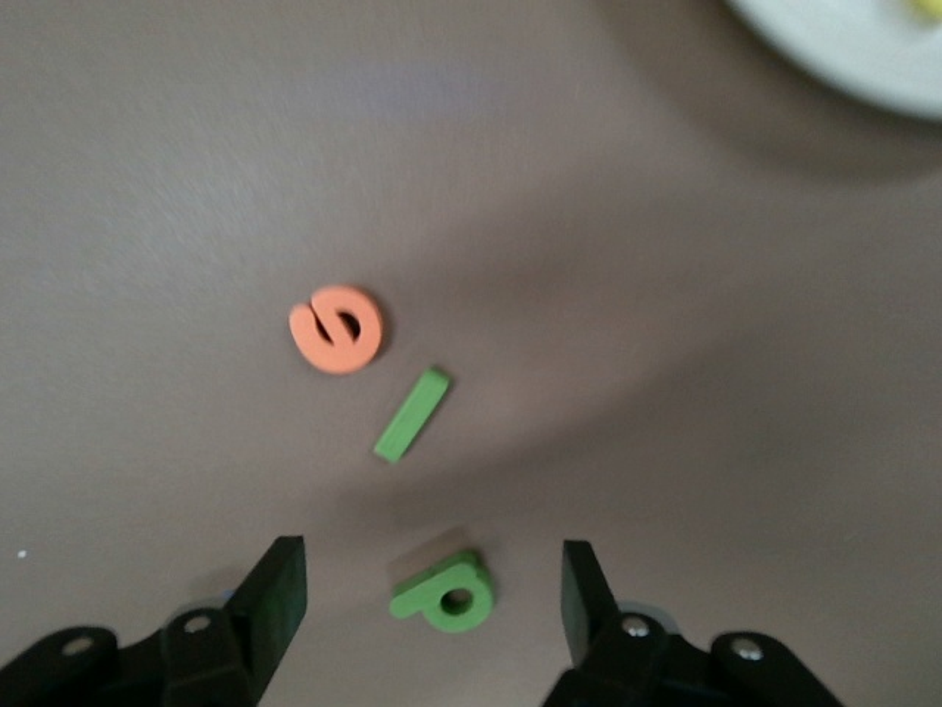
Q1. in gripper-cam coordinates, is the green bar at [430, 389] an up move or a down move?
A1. up

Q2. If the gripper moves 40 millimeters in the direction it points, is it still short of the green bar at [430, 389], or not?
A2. no

